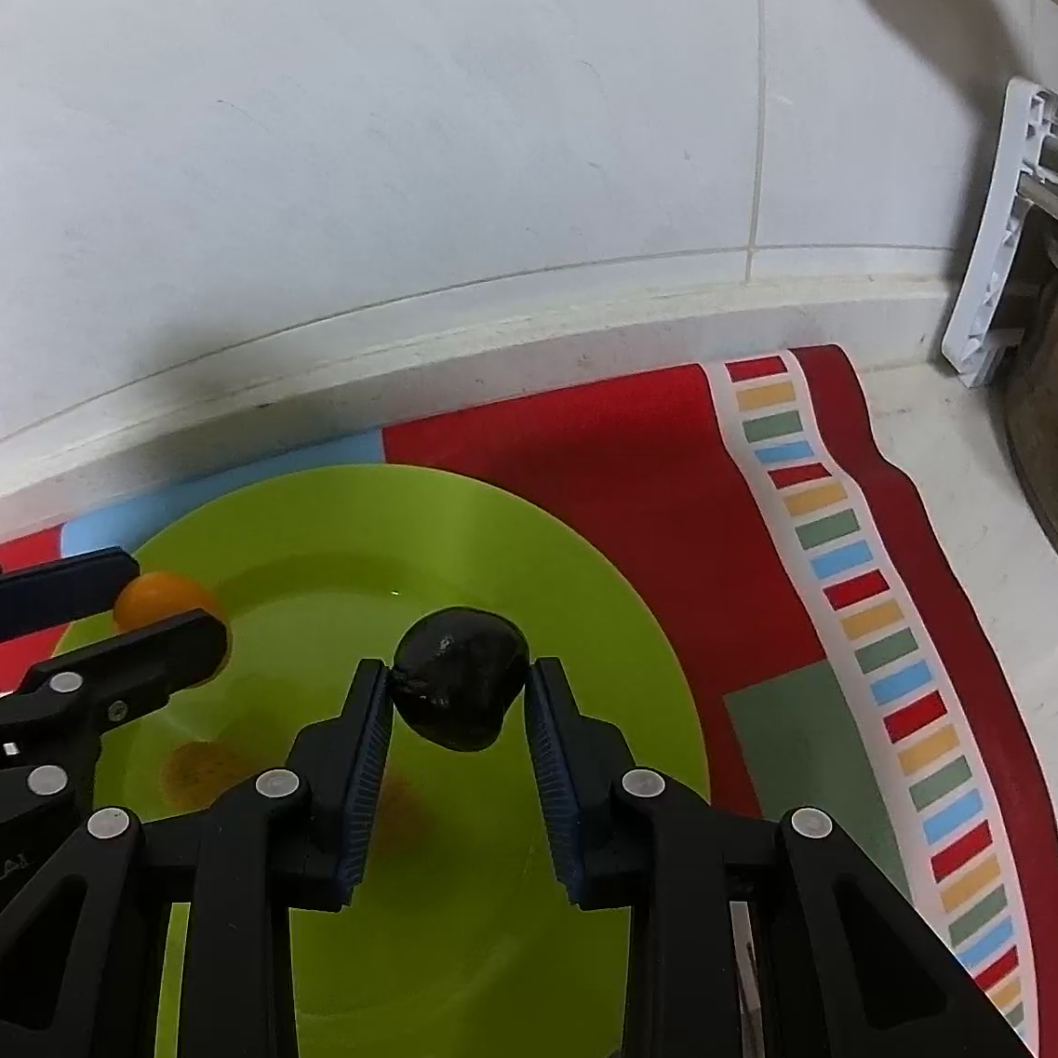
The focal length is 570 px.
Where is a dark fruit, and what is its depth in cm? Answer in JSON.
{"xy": [457, 676], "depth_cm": 10.9}
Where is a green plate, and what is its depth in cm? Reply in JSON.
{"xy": [462, 974], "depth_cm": 10.9}
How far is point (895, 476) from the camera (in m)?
0.18
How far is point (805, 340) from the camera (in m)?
0.20
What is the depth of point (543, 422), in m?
0.21
